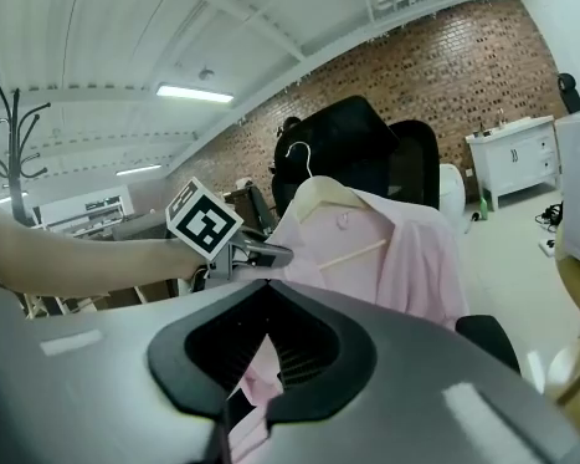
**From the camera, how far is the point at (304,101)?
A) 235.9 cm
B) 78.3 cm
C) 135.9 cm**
A

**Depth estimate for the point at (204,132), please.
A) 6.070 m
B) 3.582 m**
B

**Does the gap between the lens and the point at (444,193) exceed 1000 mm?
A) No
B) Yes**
B

